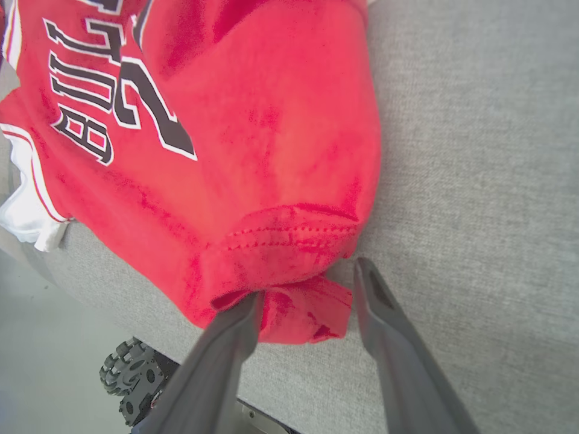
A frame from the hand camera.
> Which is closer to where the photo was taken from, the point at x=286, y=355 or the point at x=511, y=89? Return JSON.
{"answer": "point at x=511, y=89"}
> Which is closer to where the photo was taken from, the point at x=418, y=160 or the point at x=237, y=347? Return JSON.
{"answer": "point at x=237, y=347"}
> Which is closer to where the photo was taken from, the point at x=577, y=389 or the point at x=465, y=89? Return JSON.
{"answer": "point at x=577, y=389"}
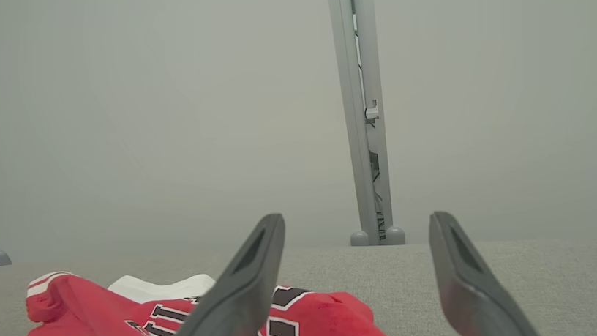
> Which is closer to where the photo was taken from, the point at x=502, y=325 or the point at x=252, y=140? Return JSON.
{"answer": "point at x=502, y=325"}
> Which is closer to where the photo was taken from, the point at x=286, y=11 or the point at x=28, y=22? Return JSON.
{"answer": "point at x=286, y=11"}
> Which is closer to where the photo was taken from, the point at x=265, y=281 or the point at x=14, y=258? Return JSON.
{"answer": "point at x=265, y=281"}
